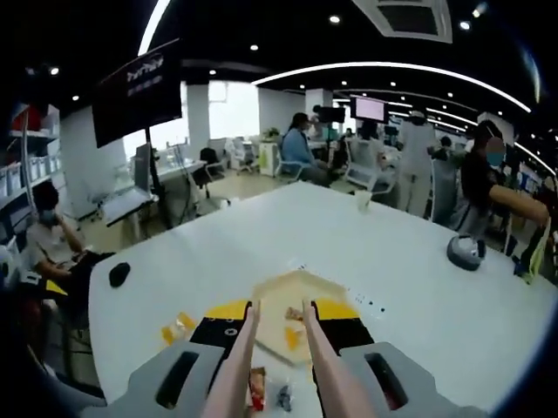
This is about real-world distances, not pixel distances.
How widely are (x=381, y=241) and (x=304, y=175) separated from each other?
1.764m

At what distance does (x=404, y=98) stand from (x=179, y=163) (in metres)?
6.244

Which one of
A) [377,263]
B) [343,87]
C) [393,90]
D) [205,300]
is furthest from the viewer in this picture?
[343,87]

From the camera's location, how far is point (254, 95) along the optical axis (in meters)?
4.727

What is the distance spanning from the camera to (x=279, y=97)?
5.138 meters

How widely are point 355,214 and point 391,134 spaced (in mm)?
5790

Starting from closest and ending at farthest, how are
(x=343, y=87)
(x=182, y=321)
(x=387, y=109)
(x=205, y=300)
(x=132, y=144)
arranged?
(x=182, y=321) → (x=205, y=300) → (x=387, y=109) → (x=132, y=144) → (x=343, y=87)

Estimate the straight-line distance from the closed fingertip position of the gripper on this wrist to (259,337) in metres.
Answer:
0.238

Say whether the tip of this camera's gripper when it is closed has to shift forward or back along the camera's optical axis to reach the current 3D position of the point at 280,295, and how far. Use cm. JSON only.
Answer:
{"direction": "forward", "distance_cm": 24.7}

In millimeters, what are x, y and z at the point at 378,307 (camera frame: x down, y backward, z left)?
(202, -327, -211)

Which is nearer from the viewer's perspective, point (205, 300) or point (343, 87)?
point (205, 300)

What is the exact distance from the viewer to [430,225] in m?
0.615

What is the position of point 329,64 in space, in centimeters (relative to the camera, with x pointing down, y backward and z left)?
(-325.4, -290.1, -100.8)

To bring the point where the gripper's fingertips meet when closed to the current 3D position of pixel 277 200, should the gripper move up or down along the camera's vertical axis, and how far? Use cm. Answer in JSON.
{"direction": "up", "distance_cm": 12.4}

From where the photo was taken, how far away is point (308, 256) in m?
0.503

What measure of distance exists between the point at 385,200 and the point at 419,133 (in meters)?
0.905

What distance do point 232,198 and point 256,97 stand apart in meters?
3.851

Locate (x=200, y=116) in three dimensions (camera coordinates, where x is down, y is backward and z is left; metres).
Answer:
(-2.562, -3.931, 2.097)

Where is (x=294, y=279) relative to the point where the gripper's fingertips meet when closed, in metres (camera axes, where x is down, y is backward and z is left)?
(0.090, -0.275, -0.016)

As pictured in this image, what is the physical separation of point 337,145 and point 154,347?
4.367m

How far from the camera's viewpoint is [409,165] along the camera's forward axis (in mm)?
1618

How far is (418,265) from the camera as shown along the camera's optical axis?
426 millimetres

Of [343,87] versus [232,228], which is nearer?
[232,228]

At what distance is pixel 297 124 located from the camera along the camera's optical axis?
85.77 inches

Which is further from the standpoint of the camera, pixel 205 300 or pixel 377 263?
pixel 377 263

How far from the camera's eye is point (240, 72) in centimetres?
377.4

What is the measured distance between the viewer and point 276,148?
366.2cm
